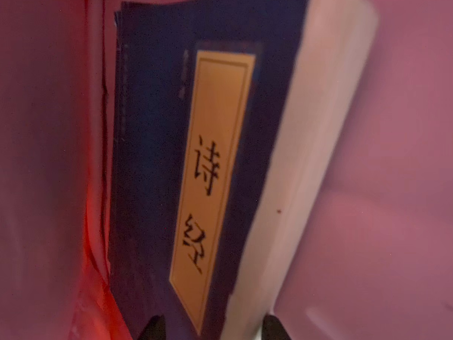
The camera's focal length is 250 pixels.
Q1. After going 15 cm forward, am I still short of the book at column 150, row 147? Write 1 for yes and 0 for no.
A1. 0

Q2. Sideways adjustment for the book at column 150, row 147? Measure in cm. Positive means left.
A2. +2.9

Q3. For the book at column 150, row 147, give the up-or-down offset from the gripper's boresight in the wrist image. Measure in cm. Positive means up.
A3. +4.5

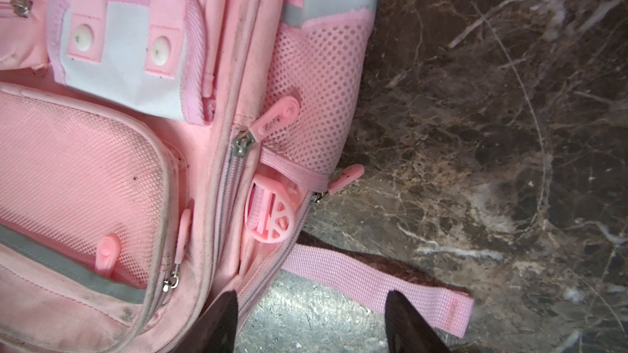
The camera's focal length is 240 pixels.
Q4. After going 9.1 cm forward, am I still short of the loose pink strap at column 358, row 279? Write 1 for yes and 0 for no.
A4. 0

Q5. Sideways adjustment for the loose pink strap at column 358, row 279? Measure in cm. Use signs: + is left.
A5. -3.5

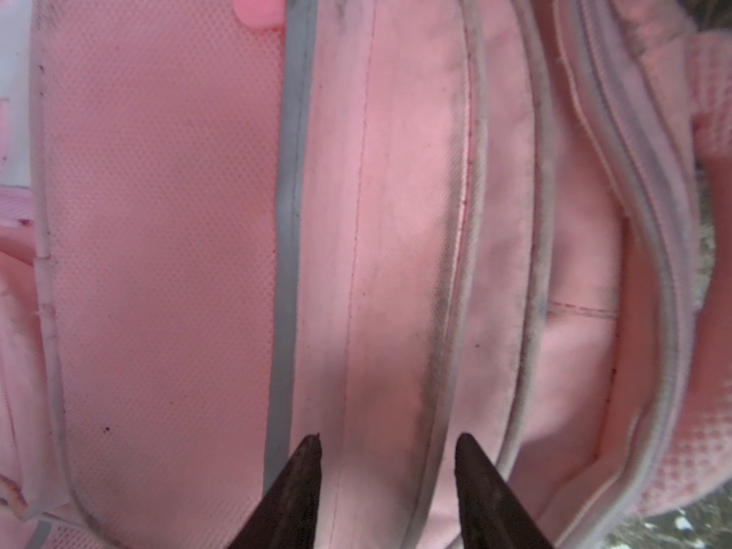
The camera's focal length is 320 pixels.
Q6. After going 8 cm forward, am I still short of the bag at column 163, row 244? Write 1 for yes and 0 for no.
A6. 0

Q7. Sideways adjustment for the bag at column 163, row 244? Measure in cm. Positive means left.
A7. +7.6

